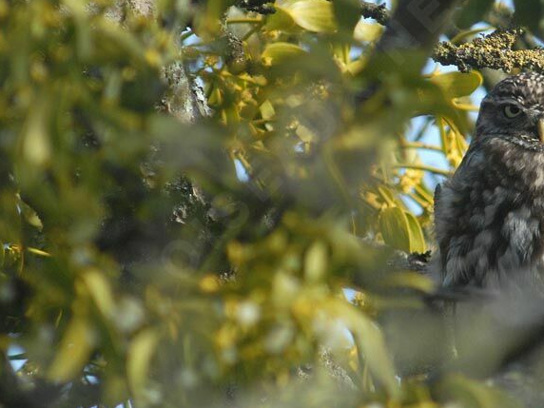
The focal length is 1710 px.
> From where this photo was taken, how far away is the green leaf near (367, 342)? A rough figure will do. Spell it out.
thirty-one inches
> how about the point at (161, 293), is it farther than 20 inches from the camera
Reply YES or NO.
YES
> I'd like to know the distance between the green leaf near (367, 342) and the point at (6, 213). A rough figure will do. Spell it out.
seven inches
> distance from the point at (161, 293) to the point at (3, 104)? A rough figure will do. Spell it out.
four inches
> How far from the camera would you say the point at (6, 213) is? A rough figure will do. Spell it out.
thirty-two inches
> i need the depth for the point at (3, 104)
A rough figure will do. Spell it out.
thirty-one inches
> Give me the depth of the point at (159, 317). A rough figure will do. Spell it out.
thirty-one inches
